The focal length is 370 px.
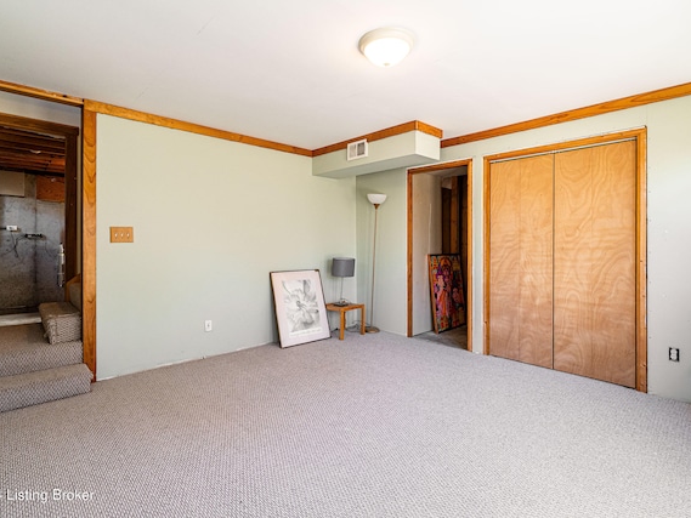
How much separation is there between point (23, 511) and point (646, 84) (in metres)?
4.44

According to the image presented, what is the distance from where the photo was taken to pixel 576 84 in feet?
8.92

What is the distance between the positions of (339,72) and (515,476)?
2.61 m

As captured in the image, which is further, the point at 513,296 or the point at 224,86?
the point at 513,296

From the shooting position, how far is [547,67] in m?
2.45

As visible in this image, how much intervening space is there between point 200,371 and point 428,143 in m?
3.08

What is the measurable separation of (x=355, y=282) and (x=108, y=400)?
127 inches

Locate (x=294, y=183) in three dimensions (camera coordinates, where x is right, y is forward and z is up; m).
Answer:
(-0.63, 4.54, 0.92)

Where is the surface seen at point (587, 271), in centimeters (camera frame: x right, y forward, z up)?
(215, 330, -11)

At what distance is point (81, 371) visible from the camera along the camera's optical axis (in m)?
2.90

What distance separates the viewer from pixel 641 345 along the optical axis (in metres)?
2.98

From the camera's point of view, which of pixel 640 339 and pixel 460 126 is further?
pixel 460 126

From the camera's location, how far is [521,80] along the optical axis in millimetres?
2657

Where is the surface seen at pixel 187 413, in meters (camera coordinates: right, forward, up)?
(-1.09, 2.56, -1.06)

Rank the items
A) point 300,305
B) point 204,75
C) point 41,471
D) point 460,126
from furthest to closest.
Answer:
1. point 300,305
2. point 460,126
3. point 204,75
4. point 41,471

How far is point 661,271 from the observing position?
2.87m

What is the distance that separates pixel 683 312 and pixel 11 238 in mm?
8378

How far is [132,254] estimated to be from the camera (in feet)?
11.0

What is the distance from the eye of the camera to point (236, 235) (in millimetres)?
4037

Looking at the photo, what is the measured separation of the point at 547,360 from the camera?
3562 mm

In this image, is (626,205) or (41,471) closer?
(41,471)

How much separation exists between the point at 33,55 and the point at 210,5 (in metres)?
1.37

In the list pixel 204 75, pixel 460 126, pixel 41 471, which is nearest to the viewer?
pixel 41 471
